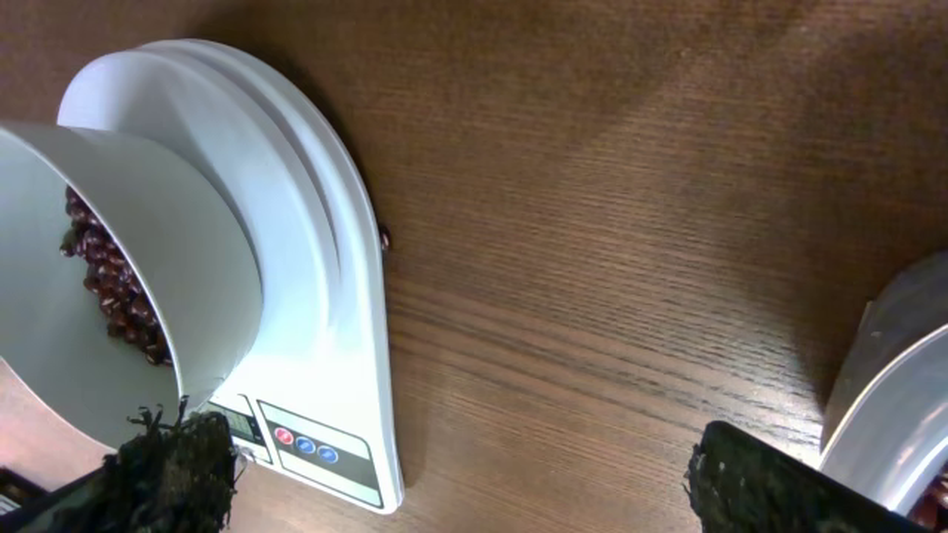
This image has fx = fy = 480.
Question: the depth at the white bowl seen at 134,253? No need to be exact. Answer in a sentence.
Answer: The distance between the lens and the white bowl seen at 134,253 is 13 centimeters.

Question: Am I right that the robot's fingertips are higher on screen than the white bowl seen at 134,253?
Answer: No.

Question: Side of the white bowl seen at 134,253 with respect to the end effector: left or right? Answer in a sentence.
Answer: The white bowl seen at 134,253 lies to the gripper's left.

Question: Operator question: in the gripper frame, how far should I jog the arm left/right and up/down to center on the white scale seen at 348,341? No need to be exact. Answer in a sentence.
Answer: To center the white scale seen at 348,341 on the tool axis, the gripper moves 5 centimeters to the left and 4 centimeters down.

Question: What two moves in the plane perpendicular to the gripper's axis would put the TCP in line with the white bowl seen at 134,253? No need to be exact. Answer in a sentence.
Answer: The sideways and vertical offset from the gripper's axis to the white bowl seen at 134,253 is 9 centimeters to the left and 2 centimeters up.

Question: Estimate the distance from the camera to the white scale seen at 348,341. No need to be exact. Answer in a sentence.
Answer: The white scale seen at 348,341 lies at roughly 19 centimeters from the camera.

